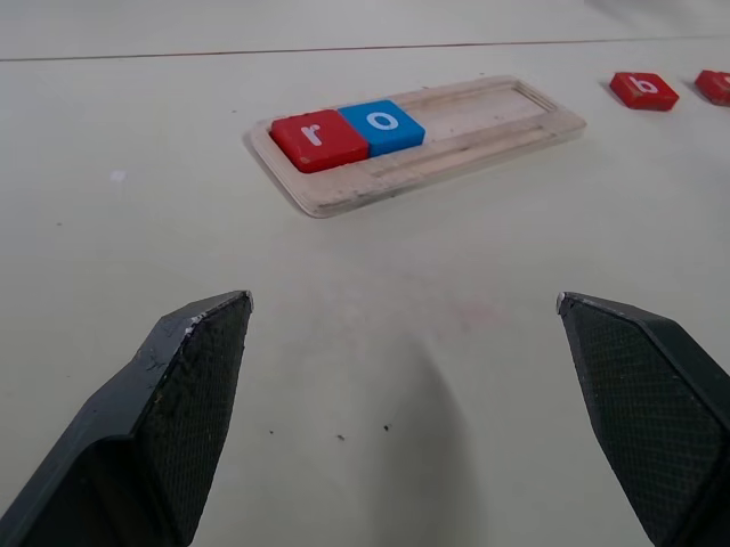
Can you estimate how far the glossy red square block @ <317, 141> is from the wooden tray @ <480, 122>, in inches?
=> 3.8 inches
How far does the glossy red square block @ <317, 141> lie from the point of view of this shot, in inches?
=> About 7.4 inches.
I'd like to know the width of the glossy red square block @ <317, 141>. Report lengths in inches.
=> The glossy red square block @ <317, 141>: about 1.3 inches.
